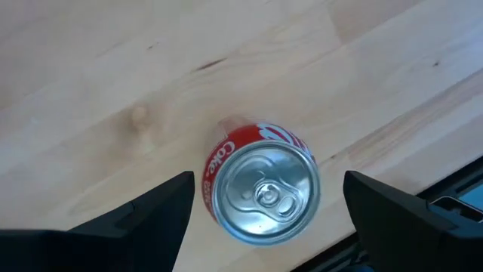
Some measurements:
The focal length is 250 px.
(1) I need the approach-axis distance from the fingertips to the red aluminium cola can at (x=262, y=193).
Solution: ~2.0 cm
